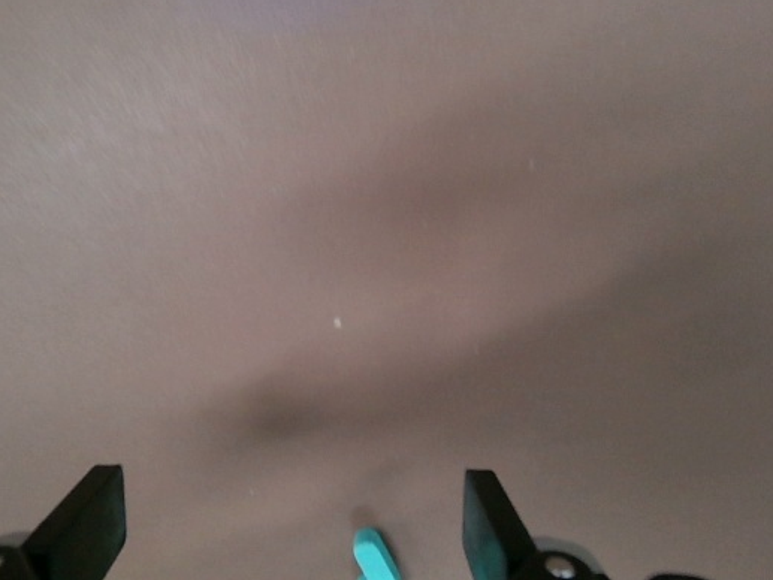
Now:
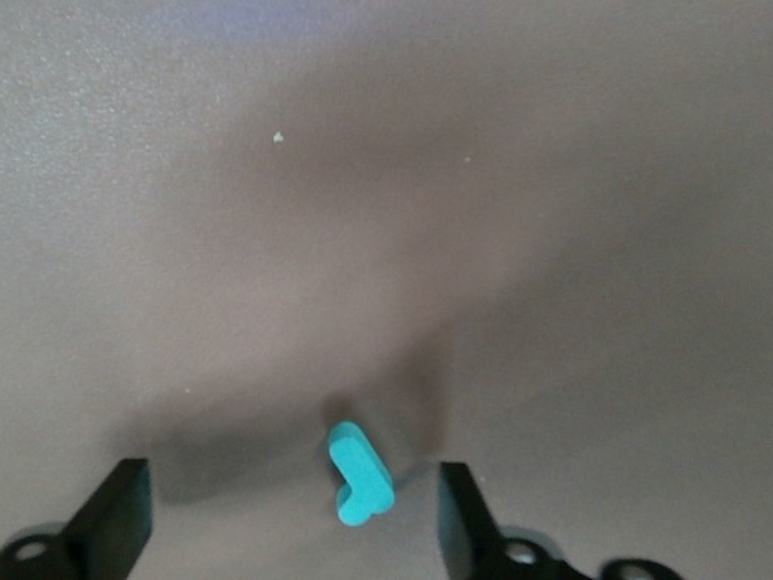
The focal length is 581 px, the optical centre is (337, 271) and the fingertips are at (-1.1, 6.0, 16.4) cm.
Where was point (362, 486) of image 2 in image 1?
[376, 579]
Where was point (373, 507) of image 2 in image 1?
out of view
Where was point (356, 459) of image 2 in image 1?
[374, 559]
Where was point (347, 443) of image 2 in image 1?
[368, 546]
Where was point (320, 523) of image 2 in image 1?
out of view
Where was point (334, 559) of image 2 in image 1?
out of view
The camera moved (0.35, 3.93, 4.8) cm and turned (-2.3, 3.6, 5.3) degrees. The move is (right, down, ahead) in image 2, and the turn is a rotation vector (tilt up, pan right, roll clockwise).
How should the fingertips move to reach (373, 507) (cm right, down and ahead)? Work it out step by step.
In image 1: out of view, so can't triangulate
Estimated depth ~ 15.1 cm
Right of the camera = (x - centre x) * depth / focal length = (373 - 337) * 15.1 / 581 = 0.9 cm
Down from the camera = (y - centre y) * depth / focal length = (507 - 271) * 15.1 / 581 = 6.1 cm
From the fingertips = (right, down, depth) - fingertips = (0.9, 6.1, 15.1) - (-1.1, 6.0, 16.4) = (2.0, 0.1, -1.3) cm
Would the fingertips close on that exact spot? maybe
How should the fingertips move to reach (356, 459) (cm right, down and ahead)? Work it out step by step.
In image 1: (374, 559)
Lens distortion: small
Without the rotation = (374, 559) rotated by (2.3, -3.6, -5.3) degrees = (362, 527)
Disparity in y = 527 - 459 = 68 px
Pixels from centre = 527 - 271 = 256 px
Depth = (focal length * move down - pixels from centre * move ahead) / disparity = (581 * 3.93 - 256 * 4.8) / 68 = (2283.33 - 1228.8) / 68 = 1054.53 / 68 = 15.5 cm
Right of the camera = (x - centre x) * depth / focal length = (356 - 337) * 15.5 / 581 = 0.5 cm
Down from the camera = (y - centre y) * depth / focal length = (459 - 271) * 15.5 / 581 = 5.0 cm
From the fingertips = (right, down, depth) - fingertips = (0.5, 5.0, 15.5) - (-1.1, 6.0, 16.4) = (1.6, -1.0, -0.9) cm
Would the fingertips close on that exact spot? maybe
